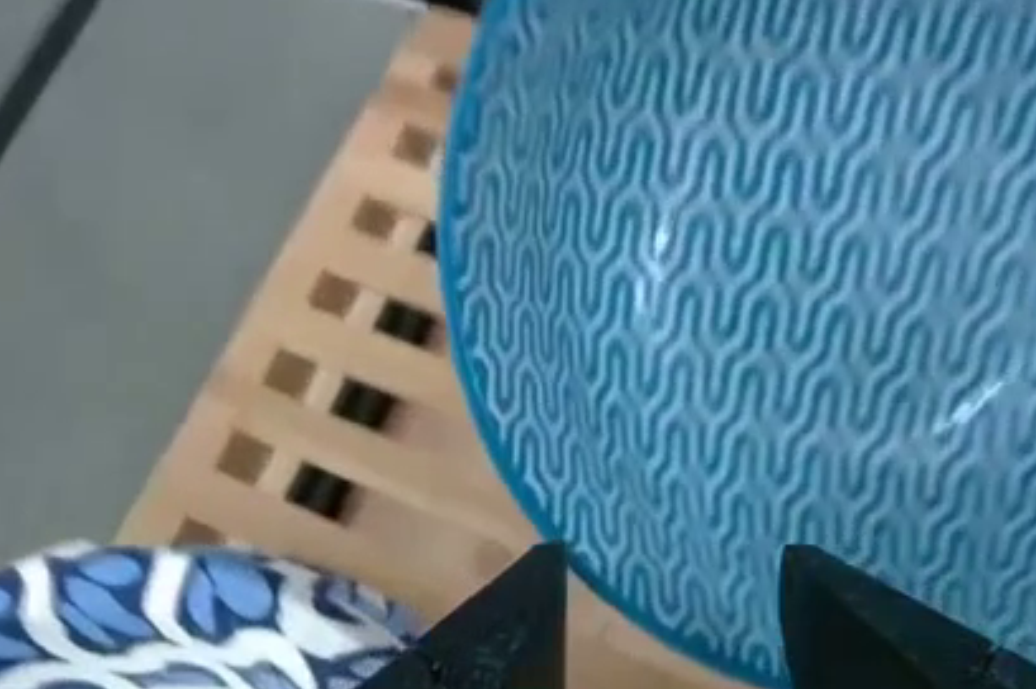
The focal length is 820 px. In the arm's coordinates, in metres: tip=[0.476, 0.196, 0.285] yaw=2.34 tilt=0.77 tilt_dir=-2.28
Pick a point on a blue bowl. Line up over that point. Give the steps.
Blue bowl: at (791, 244)
Going straight down, the gripper lands at: (680, 685)
Gap right in the picture ≈ 0.023 m
Gap up in the picture ≈ 0.065 m
Picture right, in the arm's axes = (cos(yaw), sin(yaw)) = (cos(2.34), sin(2.34)) = (-0.696, 0.718)
Picture up, in the arm's axes = (-sin(yaw), cos(yaw)) = (-0.718, -0.696)
Move = gap right × picture right + gap up × picture up = 0.023 × (-0.696, 0.718) + 0.065 × (-0.718, -0.696) = (-0.063, -0.029) m
Goal = tip + move = (0.476, 0.196) + (-0.063, -0.029) = (0.413, 0.167) m
Distance to move = √((-0.063)² + (-0.029)²) = 0.069 m
Lined up before the move (within 0.02 m)? 0.069 ≥ 0.02, so no
